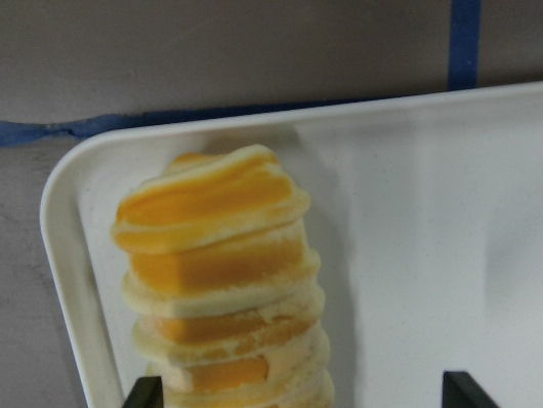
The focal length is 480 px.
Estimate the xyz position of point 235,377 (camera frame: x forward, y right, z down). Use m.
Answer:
(0.150, -0.012, 0.055)

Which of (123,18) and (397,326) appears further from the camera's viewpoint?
(397,326)

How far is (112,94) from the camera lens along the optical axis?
169 millimetres

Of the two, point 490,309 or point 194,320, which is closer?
point 194,320

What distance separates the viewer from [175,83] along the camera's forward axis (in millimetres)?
168

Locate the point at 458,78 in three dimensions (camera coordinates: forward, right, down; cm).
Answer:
(16.8, 6.5, -4.4)

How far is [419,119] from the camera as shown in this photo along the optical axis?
170 mm

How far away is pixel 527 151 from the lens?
0.173 metres

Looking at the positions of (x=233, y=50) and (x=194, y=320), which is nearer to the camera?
(x=194, y=320)

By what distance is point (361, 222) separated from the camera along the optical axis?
0.593 feet

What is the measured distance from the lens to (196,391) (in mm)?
151

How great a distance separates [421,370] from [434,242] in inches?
2.23

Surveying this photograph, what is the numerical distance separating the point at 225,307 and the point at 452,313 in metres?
0.099

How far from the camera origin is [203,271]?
0.141 metres

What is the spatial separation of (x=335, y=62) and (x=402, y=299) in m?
0.095

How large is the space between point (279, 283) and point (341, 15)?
0.301 feet

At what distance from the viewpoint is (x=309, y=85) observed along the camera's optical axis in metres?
0.168

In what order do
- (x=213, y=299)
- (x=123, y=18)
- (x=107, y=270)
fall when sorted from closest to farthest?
(x=213, y=299), (x=123, y=18), (x=107, y=270)

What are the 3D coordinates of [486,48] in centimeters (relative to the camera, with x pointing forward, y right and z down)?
(16.5, 7.4, -5.3)

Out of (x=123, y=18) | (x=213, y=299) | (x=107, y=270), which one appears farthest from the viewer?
(x=107, y=270)

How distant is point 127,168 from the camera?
17.4 centimetres

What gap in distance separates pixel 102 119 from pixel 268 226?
75mm

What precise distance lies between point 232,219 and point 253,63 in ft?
0.194
